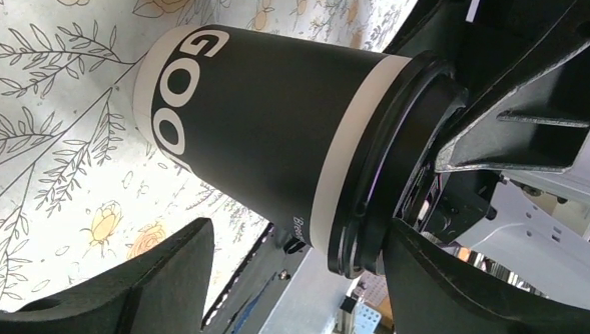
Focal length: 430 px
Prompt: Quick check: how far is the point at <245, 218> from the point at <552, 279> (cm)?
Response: Somewhere around 27.9 cm.

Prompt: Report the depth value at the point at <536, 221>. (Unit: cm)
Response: I'd say 38.4 cm.

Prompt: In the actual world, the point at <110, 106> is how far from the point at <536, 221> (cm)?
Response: Somewhere around 36.9 cm.

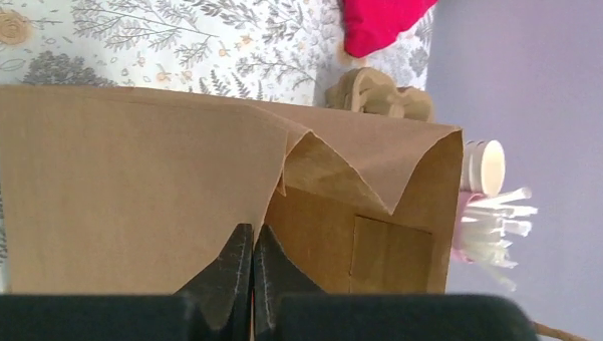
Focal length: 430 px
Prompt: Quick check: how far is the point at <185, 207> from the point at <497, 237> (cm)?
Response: Somewhere around 52.4 cm.

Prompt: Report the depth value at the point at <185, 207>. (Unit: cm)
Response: I'd say 15.4 cm.

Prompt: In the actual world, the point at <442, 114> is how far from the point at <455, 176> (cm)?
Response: Somewhere around 74.1 cm.

